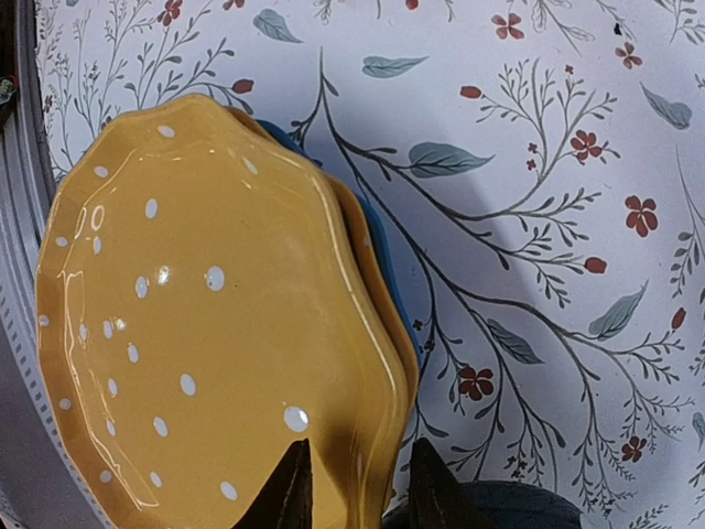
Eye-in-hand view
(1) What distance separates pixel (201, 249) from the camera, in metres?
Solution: 0.116 metres
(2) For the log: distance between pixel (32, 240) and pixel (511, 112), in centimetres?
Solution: 31.1 centimetres
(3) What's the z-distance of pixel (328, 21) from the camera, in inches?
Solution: 5.6 inches
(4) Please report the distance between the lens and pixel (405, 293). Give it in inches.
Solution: 5.7 inches
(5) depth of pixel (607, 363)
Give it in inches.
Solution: 4.9 inches
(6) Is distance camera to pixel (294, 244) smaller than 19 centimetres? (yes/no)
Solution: Yes
